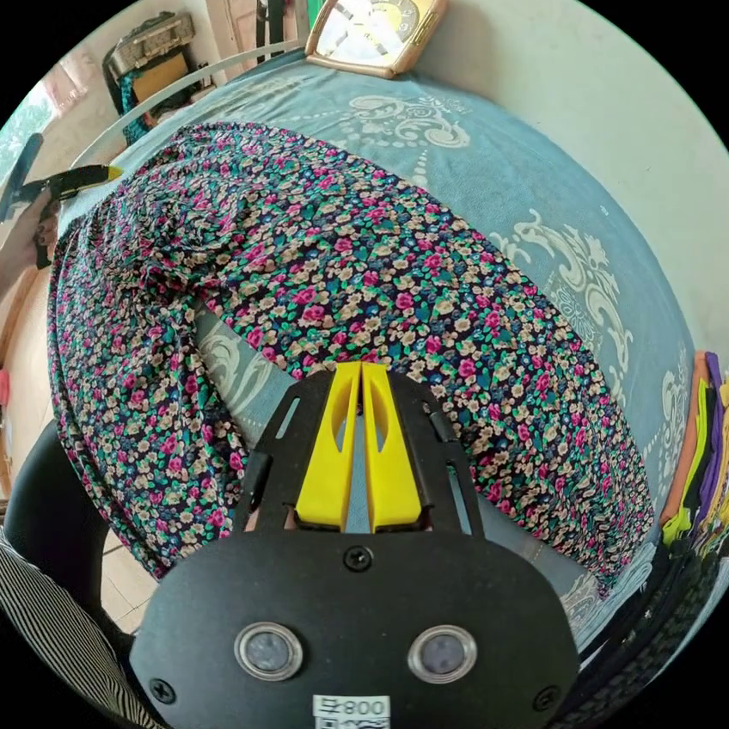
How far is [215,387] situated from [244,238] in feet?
0.530

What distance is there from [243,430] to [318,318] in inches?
4.71

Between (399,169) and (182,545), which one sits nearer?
(182,545)

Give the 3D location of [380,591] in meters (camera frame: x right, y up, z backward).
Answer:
(0.004, -0.046, -0.036)

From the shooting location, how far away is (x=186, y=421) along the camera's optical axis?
181 millimetres

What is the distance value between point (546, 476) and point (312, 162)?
459 mm

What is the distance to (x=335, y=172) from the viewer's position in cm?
24.7

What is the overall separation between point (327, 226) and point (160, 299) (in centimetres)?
19.6

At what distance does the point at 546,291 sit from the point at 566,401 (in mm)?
132

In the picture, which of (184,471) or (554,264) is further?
(554,264)

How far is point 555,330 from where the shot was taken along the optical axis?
22.0 centimetres

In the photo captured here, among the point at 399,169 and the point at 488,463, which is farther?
the point at 399,169

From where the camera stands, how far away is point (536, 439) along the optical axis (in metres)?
0.191

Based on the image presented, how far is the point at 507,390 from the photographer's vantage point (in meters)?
0.202

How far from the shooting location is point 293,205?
23.5 cm

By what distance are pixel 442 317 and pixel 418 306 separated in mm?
25

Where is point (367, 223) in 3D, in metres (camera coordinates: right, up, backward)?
(0.004, 0.149, -0.233)

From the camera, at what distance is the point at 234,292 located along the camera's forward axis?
0.210 metres

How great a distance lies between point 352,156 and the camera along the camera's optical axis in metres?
0.256

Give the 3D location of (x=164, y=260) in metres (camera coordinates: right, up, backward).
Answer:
(-0.205, 0.110, -0.185)

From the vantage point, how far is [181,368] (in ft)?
0.606
